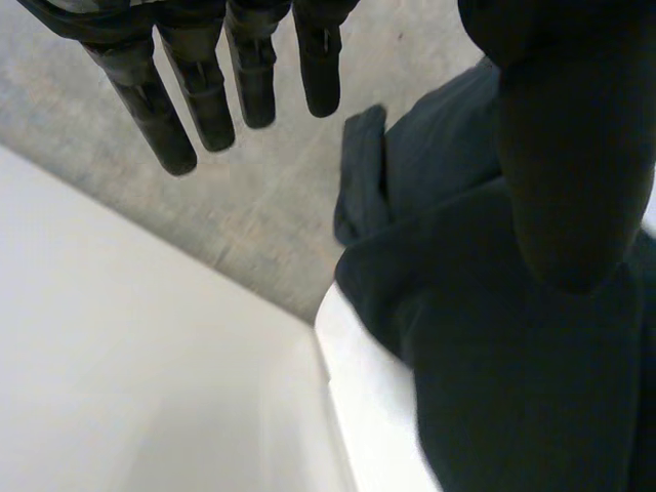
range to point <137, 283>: 14.1 inches
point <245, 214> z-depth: 19.3 inches
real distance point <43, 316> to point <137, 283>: 4.0 inches
